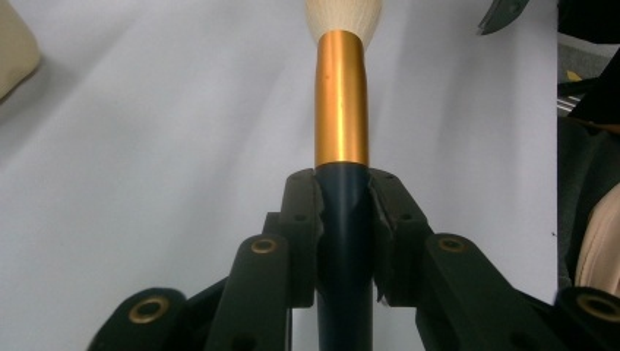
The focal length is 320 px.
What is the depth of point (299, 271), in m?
0.070
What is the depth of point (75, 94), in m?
0.187
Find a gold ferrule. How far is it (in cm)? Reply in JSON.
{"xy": [341, 98], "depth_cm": 8.6}
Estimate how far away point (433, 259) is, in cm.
6.3
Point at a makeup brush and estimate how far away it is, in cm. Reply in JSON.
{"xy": [342, 19], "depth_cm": 9.1}
